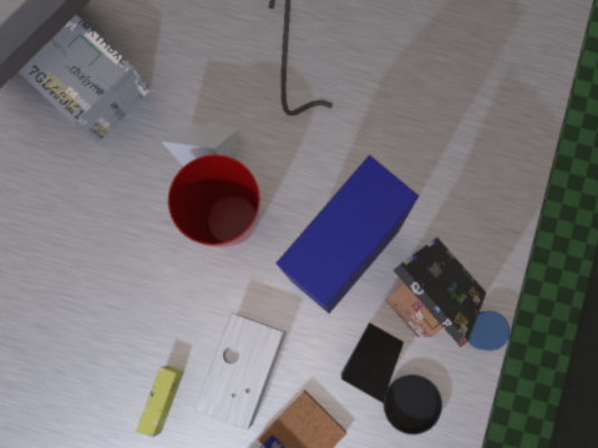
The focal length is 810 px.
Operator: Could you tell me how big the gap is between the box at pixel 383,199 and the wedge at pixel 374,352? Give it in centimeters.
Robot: 3.7
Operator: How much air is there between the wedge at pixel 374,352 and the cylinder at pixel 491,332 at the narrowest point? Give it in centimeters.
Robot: 6.4
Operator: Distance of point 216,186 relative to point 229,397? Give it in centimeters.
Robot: 21.2
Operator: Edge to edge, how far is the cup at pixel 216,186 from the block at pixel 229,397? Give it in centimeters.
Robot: 6.5
